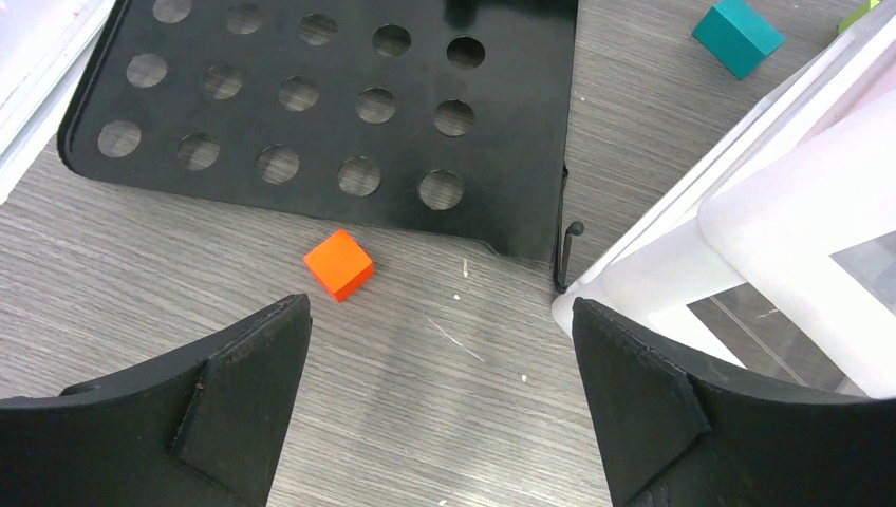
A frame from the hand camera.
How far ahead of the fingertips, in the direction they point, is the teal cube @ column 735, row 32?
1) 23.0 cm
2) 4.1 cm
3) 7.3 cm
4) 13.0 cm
1
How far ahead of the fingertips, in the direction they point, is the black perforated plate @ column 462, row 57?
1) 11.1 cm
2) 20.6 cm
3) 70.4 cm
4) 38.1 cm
2
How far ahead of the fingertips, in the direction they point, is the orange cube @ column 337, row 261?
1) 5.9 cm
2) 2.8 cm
1
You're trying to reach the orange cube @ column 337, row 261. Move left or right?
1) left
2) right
1
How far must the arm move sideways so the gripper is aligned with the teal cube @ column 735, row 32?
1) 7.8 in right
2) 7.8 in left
1
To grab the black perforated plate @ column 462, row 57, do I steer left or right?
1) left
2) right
2
